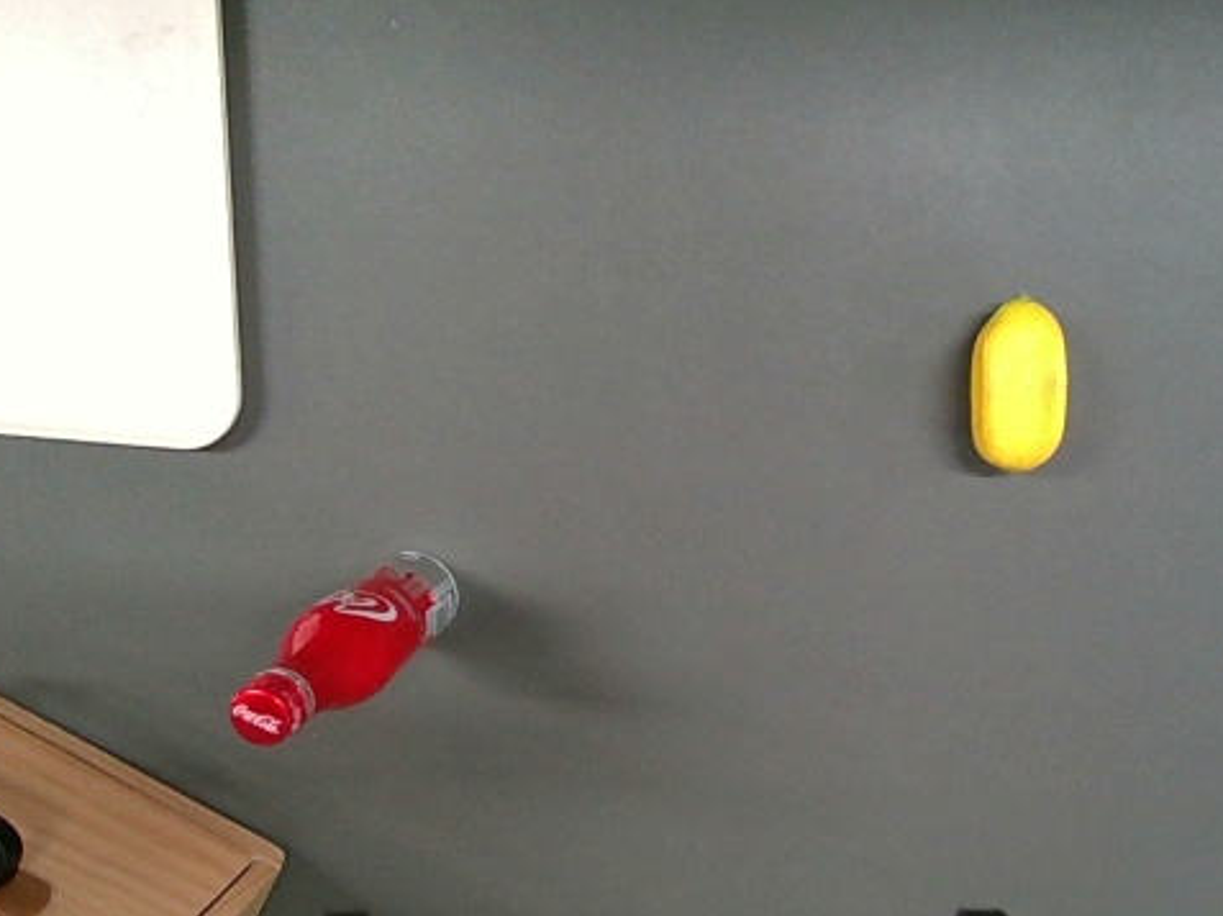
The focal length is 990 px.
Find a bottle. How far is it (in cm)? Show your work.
Pixel: (347, 647)
Endpoints: (307, 610), (378, 688)
Apparent size = √((378 - 307)² + (688 - 610)²) = 105 px
Physical size ≈ 5.0 cm
Depth = focal length · physical size / apparent size = 990 · 5.0 / 105 = 47.1 cm
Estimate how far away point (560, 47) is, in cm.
49.7
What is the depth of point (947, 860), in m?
0.613
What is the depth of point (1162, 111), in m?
0.496
